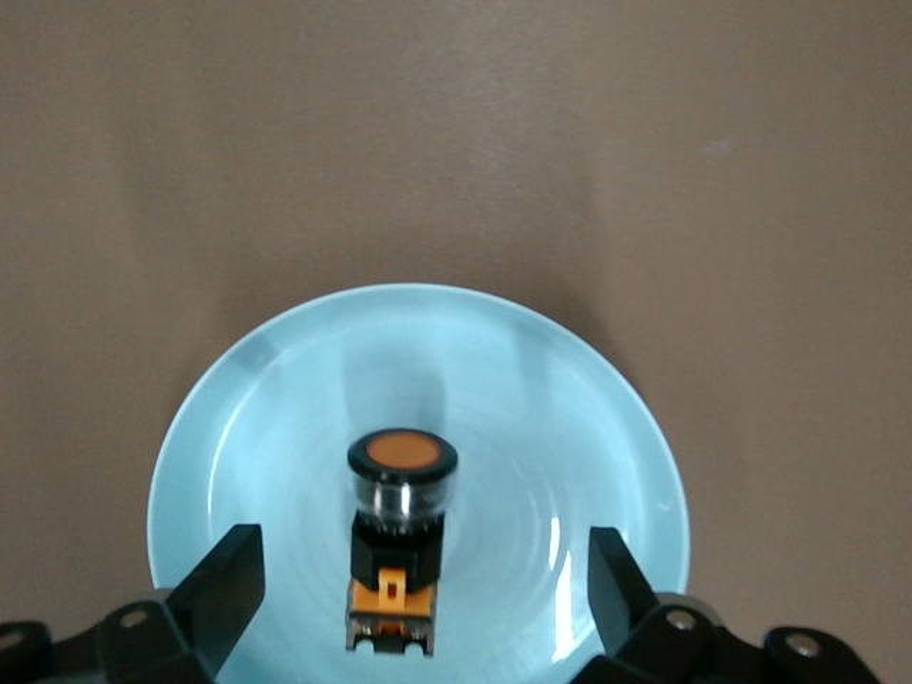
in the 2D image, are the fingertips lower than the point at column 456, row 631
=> No.
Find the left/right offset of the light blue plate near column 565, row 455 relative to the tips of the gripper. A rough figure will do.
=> Best guess: 2 inches to the right.
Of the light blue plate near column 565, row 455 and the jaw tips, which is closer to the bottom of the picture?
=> The jaw tips are nearer the bottom of the picture than the light blue plate near column 565, row 455.
